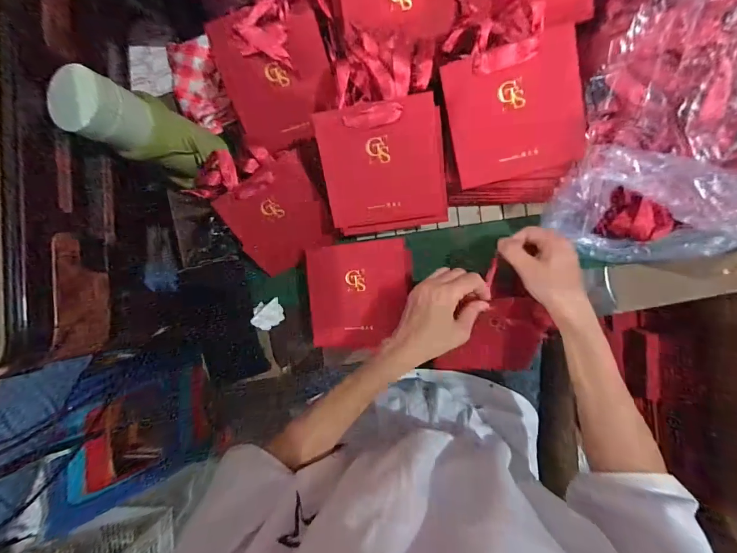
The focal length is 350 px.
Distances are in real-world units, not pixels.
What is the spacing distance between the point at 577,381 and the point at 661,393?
48.0 cm

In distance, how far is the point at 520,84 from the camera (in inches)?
15.10

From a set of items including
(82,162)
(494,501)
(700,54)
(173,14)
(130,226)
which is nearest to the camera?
(494,501)

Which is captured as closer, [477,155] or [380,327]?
[477,155]

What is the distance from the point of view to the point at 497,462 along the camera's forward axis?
0.379m

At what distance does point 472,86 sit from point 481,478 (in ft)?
1.354

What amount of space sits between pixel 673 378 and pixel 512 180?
2.013ft

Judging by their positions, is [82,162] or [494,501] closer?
[494,501]

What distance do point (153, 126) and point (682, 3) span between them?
57.7 centimetres

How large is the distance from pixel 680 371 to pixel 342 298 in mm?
708

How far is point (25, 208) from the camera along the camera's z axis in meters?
0.350

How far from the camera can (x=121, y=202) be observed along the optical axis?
1.514ft

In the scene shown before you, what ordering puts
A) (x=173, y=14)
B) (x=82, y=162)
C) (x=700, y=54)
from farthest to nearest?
(x=173, y=14) > (x=82, y=162) > (x=700, y=54)

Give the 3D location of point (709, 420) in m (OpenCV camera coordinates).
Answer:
(0.647, 0.273, 0.662)

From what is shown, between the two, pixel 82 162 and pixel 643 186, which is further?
pixel 82 162

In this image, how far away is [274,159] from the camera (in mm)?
486

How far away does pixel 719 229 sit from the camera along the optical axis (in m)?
0.353

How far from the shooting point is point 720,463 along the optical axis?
0.647 meters

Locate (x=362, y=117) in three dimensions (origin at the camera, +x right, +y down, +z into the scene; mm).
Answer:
(-7, -181, 399)

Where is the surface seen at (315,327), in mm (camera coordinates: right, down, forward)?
(-76, 73, 501)

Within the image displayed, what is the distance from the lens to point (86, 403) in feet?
2.028

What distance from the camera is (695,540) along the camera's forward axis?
0.303 metres

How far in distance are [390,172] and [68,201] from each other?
0.367 metres
